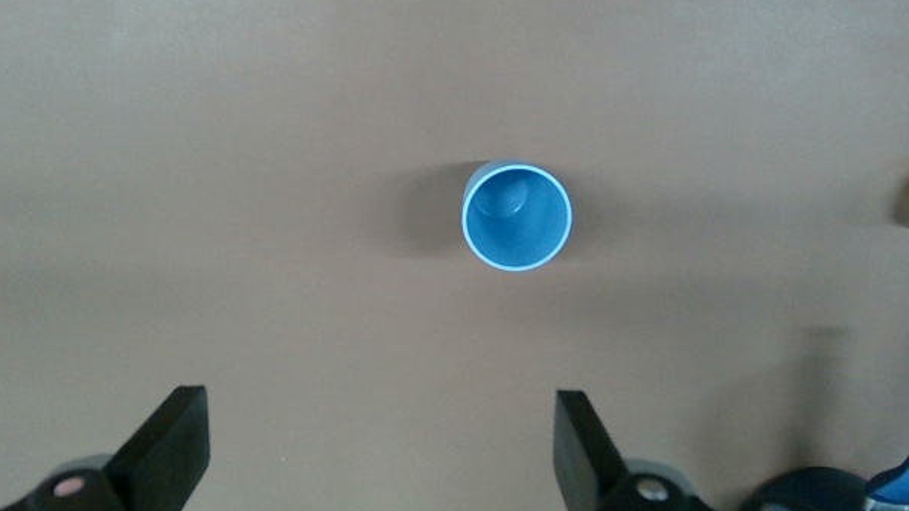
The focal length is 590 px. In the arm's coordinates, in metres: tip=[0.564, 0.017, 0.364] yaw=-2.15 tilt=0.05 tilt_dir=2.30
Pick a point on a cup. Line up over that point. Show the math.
Cup: pixel (515, 203)
Spot straight below the gripper: (414, 189)
Gap right in the image ≈ 0.089 m
Gap up in the image ≈ -0.011 m
Image right, in the arm's axes = (cos(yaw), sin(yaw)) = (cos(-2.15), sin(-2.15)) = (-0.547, -0.837)
Image up, in the arm's axes = (-sin(yaw), cos(yaw)) = (0.837, -0.547)
Move = gap right × image right + gap up × image up = 0.089 × (-0.547, -0.837) + (-0.011) × (0.837, -0.547) = (-0.058, -0.068) m
New position = tip + move = (0.564, 0.017) + (-0.058, -0.068) = (0.506, -0.051) m
Length of the move = √((-0.058)² + (-0.068)²) = 0.089 m
Lined up already (within 0.02 m)? 0.089 ≥ 0.02, so no
